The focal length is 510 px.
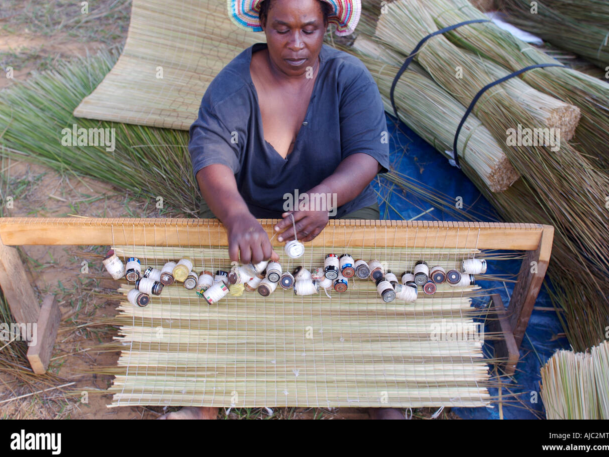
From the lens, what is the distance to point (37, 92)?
3294 millimetres

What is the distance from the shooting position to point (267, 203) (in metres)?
2.11

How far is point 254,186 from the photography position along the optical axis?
204 centimetres

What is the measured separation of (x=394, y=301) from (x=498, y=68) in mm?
1382

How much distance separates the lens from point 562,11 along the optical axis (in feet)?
11.6

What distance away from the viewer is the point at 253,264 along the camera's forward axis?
1677mm

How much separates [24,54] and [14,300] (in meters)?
2.67

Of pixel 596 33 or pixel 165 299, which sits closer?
pixel 165 299

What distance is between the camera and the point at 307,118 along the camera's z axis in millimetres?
1929

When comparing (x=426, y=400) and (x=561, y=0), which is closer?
(x=426, y=400)

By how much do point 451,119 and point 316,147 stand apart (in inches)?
40.5

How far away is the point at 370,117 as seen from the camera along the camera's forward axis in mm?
1906

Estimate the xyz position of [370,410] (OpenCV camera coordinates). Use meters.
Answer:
(0.26, 0.71, 1.98)

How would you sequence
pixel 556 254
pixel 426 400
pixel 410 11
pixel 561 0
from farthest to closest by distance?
pixel 561 0 > pixel 410 11 > pixel 556 254 > pixel 426 400

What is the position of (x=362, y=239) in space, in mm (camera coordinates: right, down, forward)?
(216, 43, 1901)

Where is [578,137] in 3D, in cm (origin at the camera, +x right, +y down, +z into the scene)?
(134, -44, 246)

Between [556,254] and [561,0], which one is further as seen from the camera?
[561,0]

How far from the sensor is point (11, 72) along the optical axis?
3.65 metres

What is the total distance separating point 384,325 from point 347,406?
1.11 ft

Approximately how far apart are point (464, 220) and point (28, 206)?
2435 mm

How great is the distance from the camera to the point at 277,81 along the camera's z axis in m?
1.92

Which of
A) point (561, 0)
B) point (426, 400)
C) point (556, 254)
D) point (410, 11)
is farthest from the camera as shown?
point (561, 0)
